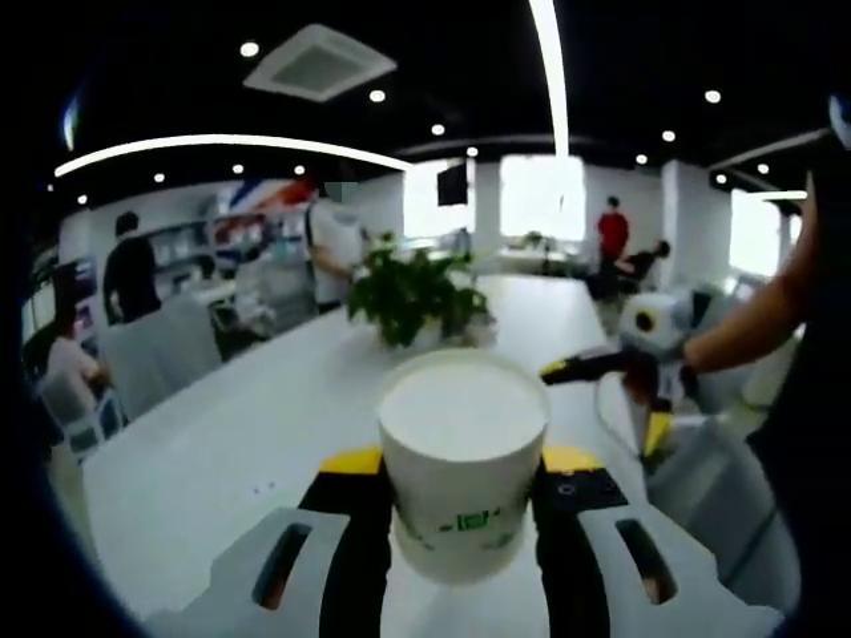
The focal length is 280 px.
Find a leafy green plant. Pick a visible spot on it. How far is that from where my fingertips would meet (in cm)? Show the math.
Where the fingertips would meet: at (447, 436), depth ≈ 12.4 cm
Leafy green plant: at (408, 293), depth ≈ 68.1 cm
Forward = object depth - fingertip depth = 68.1 - 12.4 = 55.7 cm
Right of the fingertips ≈ -10.5 cm
Down from the fingertips ≈ -13.3 cm
Straight-line distance = sqrt(forward^2 + right^2 + down^2) = sqrt(55.7^2 + (-10.5)^2 + (-13.3)^2) = 58.2 cm
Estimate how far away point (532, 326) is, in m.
1.034
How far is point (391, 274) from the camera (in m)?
0.706
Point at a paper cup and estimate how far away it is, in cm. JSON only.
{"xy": [462, 415], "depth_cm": 7.8}
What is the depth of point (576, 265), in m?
3.093
